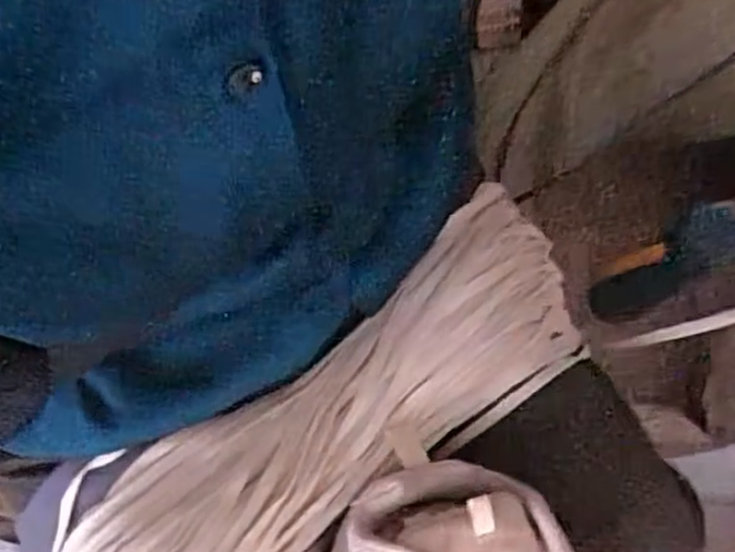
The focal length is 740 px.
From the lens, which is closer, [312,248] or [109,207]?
[109,207]

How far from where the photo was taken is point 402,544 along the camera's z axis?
1.296 ft

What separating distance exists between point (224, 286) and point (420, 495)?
168 mm

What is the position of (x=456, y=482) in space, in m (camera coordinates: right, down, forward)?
(0.051, 0.122, 0.429)

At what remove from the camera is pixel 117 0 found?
0.369 m

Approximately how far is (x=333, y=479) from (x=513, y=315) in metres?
0.152

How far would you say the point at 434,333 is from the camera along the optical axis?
45.5 cm

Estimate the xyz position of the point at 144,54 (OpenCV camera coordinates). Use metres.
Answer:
(-0.114, -0.110, 0.380)

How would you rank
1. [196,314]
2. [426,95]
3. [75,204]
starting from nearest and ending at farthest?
[75,204] → [196,314] → [426,95]

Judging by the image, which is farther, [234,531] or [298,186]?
[298,186]

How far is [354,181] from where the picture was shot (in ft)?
1.455

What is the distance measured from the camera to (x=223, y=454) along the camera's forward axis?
40.6 cm

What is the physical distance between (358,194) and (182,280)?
0.117m

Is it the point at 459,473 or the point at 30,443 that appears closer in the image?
the point at 30,443

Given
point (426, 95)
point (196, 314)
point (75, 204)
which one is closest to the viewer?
point (75, 204)

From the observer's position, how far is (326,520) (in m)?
0.417

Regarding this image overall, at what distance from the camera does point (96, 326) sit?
36.7 cm

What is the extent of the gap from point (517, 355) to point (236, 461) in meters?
0.184

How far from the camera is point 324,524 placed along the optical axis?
415mm

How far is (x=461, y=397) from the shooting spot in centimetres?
45.4

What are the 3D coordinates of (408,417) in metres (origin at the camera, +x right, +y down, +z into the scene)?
(0.023, 0.088, 0.447)

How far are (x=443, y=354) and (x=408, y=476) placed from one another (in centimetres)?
7.7

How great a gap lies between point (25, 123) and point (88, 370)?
0.407 ft
